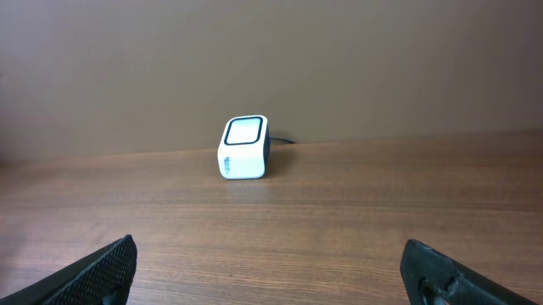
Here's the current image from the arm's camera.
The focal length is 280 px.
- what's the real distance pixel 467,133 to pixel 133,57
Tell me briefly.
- The Euclidean distance from pixel 467,133 to pixel 133,57 measures 748 mm.
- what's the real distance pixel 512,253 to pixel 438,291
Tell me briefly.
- The Euclidean distance from pixel 512,253 to pixel 438,291 measures 321 mm.
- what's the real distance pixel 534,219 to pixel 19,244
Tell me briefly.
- The Euclidean distance from pixel 534,219 to pixel 19,244 measures 750 mm.
